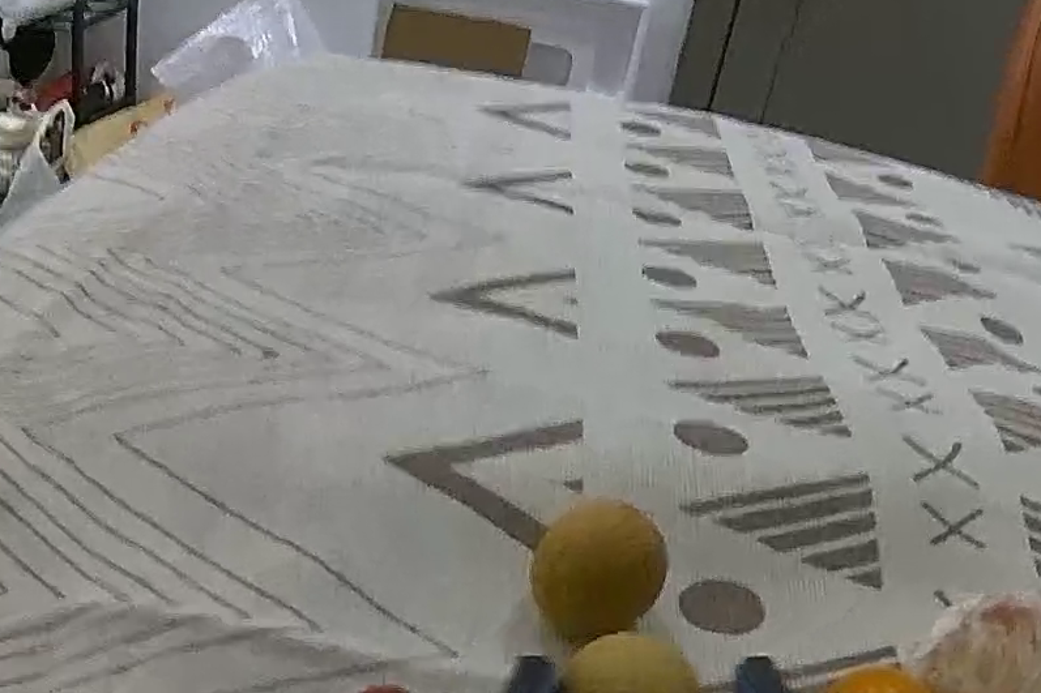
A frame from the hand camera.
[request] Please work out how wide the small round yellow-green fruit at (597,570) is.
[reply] 1.1 in
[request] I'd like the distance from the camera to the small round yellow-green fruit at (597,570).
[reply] 7.2 in
